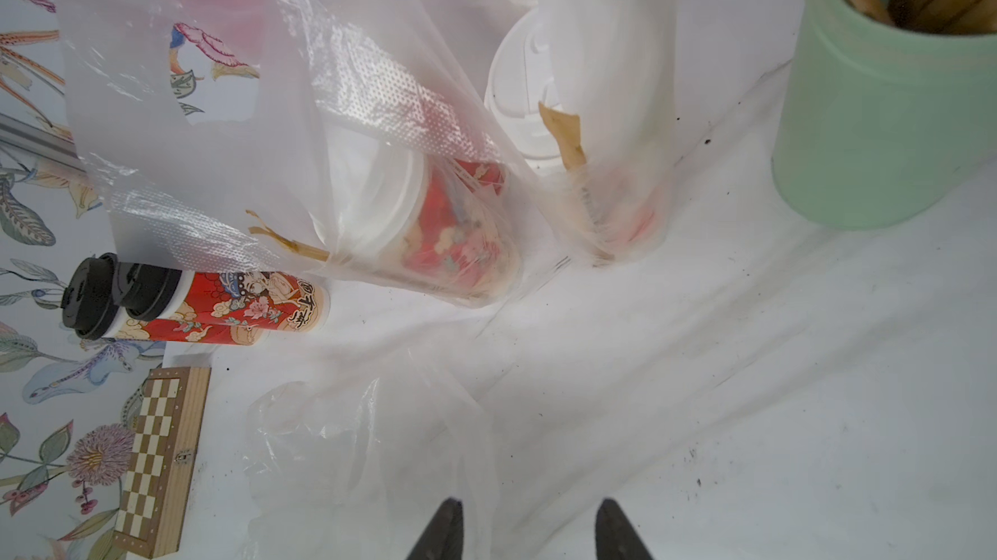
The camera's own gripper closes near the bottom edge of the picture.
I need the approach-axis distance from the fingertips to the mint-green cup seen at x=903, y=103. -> 12.8 cm
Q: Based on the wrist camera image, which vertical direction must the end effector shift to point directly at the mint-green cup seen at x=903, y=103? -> up
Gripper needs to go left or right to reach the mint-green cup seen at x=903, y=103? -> right
